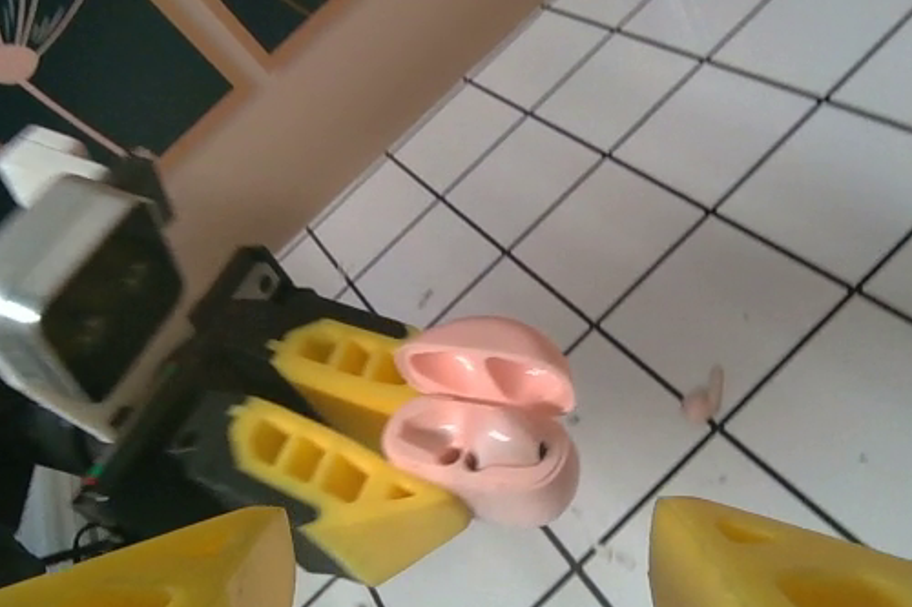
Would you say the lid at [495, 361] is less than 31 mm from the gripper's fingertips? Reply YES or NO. NO.
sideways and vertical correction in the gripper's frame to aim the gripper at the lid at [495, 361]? 8 mm to the right; 22 mm down.
